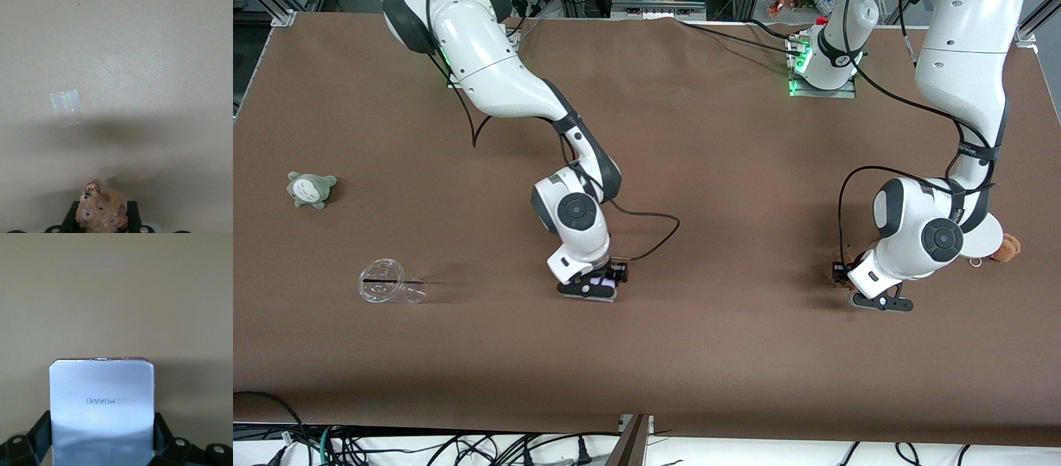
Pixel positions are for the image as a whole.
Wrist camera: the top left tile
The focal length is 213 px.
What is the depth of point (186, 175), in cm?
19.9
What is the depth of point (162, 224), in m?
0.21
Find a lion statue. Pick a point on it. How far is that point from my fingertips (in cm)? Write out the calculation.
Where the fingertips would meet: pixel (104, 213), depth ≈ 16.4 cm
Lion statue: pixel (100, 222), depth ≈ 12.7 cm
Ahead = object depth - fingertip depth = 12.7 - 16.4 = -3.7 cm
Right of the fingertips ≈ 0.0 cm
Down from the fingertips ≈ -0.9 cm
Distance = sqrt(ahead^2 + right^2 + down^2) = sqrt((-3.7)^2 + 0.0^2 + (-0.9)^2) = 3.8 cm
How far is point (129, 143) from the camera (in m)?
0.19
